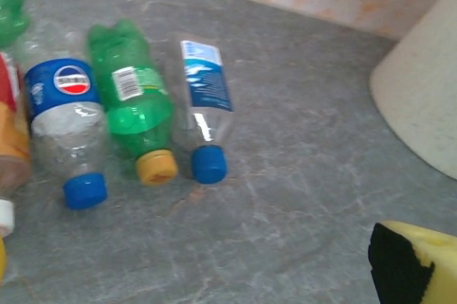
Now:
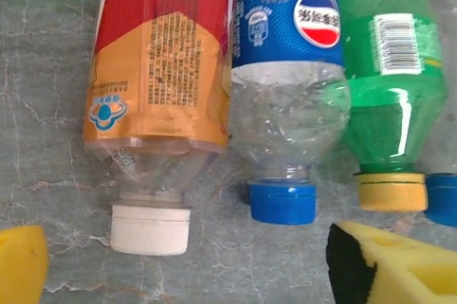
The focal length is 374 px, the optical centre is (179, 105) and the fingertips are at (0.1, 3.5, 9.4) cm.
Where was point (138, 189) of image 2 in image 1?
out of view
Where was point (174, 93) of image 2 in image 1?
out of view
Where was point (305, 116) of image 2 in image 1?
[77, 134]
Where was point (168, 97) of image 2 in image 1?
out of view
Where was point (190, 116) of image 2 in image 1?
out of view
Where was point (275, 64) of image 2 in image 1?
[50, 110]
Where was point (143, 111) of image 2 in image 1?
out of view
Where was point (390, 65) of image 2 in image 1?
[125, 95]
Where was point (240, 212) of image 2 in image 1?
[67, 213]
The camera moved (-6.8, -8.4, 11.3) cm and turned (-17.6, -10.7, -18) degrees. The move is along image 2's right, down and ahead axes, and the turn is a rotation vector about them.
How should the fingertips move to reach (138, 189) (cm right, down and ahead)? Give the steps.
Match in image 1: out of view, so can't triangulate
Estimated depth ≈ 14.0 cm
Right of the camera = (x − centre x) × depth ÷ focal length = (138 − 179) × 14.0 ÷ 374 = -1.5 cm
Down from the camera = (y − centre y) × depth ÷ focal length = (189 − 105) × 14.0 ÷ 374 = 3.1 cm
Offset = (right, down, depth) − fingertips = (-1.5, 3.1, 14.0) − (0.1, 3.5, 9.4) = (-1.6, -0.4, 4.6) cm
Between the fingers? no
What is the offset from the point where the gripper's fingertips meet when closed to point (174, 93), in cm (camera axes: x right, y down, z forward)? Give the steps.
Match in image 1: out of view, so can't triangulate
Estimated depth ≈ 13.2 cm
Right of the camera = (x − centre x) × depth ÷ focal length = (174 − 179) × 13.2 ÷ 374 = -0.2 cm
Down from the camera = (y − centre y) × depth ÷ focal length = (93 − 105) × 13.2 ÷ 374 = -0.4 cm
Offset = (right, down, depth) − fingertips = (-0.2, -0.4, 13.2) − (0.1, 3.5, 9.4) = (-0.3, -3.9, 3.8) cm
Between the fingers? no
